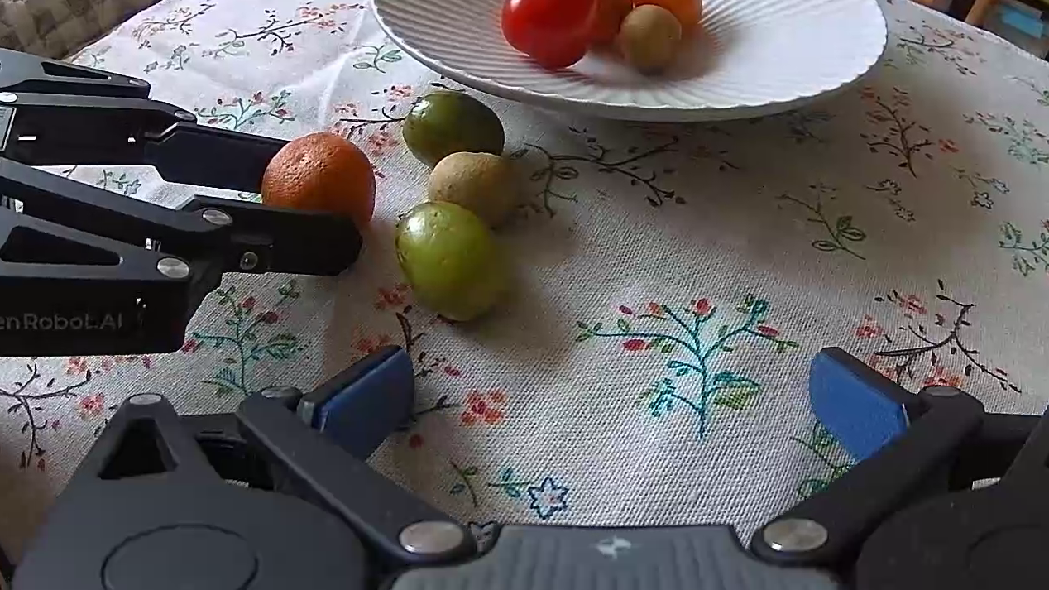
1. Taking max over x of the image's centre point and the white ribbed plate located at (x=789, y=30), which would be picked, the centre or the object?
the object
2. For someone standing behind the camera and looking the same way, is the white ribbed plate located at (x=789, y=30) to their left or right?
right
